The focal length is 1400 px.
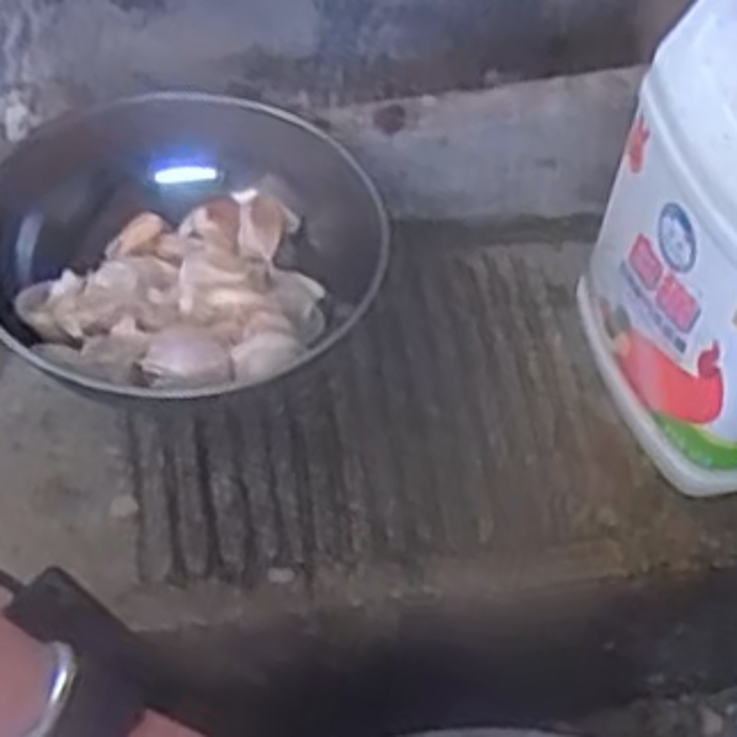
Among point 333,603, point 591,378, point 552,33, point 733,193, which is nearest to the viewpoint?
point 733,193

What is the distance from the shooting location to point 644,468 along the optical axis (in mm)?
694

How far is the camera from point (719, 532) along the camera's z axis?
2.216 ft

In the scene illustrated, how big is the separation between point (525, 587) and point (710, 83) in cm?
24.6

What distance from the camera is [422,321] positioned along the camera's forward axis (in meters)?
0.742

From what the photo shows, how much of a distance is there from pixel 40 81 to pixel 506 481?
0.687 m

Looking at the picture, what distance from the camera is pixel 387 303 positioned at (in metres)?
0.741

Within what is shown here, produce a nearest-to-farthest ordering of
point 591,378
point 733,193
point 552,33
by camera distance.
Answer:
1. point 733,193
2. point 591,378
3. point 552,33

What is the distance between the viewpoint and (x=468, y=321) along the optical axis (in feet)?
2.439

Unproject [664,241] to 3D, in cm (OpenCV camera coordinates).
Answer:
(13.2, -5.7, 61.1)

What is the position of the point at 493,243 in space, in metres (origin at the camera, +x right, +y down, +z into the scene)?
(0.070, -0.070, 0.781)

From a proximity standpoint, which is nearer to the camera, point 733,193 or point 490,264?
point 733,193

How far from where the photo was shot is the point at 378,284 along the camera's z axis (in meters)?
0.728

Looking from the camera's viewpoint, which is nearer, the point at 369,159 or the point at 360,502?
the point at 360,502

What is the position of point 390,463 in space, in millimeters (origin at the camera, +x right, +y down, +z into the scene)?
(11, 46, 686)

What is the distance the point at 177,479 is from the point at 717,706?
0.327m

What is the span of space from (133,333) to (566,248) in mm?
263

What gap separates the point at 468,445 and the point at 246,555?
0.123m

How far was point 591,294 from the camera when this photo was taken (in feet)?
2.308

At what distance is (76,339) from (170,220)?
0.094 m

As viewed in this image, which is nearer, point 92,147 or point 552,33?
point 92,147

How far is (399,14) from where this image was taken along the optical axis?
119.0cm

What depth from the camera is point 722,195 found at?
0.557m
